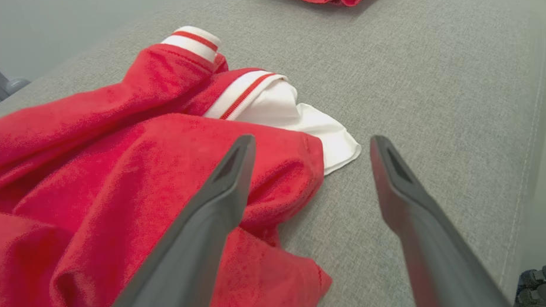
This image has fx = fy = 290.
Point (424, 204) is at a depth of 8 cm.
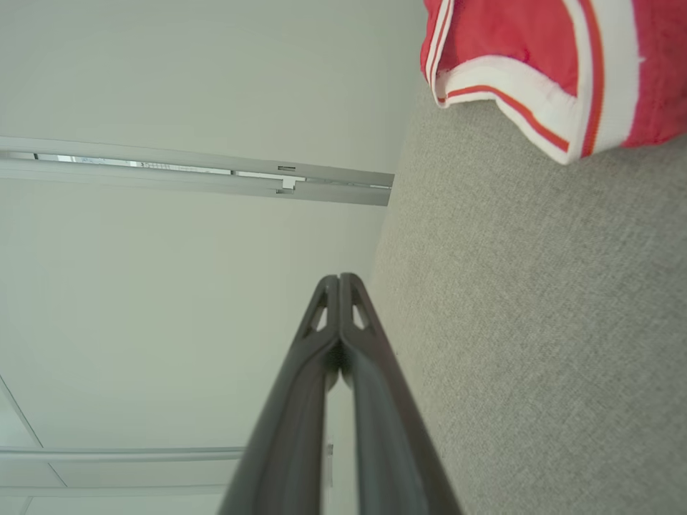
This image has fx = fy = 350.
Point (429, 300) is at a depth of 28 cm.
